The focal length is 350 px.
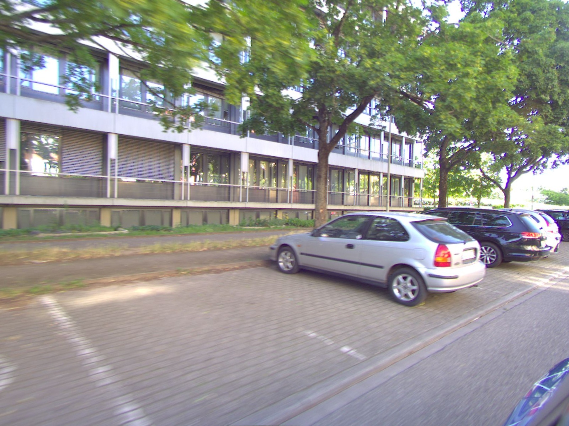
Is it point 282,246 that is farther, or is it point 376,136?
point 376,136

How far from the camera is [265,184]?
943 inches

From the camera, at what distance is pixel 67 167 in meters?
15.4

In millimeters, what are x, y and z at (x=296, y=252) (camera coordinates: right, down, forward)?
(238, 774, 7223)

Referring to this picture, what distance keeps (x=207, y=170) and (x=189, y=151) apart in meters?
2.50

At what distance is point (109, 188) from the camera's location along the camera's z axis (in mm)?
16727

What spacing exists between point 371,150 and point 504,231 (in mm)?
23863

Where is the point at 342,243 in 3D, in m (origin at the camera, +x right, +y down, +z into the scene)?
(1.02, 0.52, 6.36)

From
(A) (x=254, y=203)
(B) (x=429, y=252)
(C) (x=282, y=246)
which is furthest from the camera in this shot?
(A) (x=254, y=203)

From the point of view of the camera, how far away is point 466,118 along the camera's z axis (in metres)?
9.68

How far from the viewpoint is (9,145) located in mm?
13028

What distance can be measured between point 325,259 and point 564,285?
497cm

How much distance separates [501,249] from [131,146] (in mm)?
16018

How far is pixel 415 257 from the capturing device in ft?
17.8

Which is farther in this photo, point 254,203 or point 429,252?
point 254,203

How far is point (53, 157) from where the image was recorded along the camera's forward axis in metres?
15.1

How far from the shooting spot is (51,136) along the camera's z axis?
592 inches

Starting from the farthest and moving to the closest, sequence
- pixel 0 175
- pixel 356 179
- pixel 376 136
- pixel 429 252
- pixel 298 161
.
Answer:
pixel 376 136 → pixel 356 179 → pixel 298 161 → pixel 0 175 → pixel 429 252

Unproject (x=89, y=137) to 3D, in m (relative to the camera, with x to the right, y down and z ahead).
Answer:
(-9.14, -3.44, 16.01)

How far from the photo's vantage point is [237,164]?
21.8 m

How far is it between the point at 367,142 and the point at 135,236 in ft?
81.1

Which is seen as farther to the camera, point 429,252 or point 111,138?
point 111,138

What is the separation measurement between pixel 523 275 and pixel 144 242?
31.7 feet
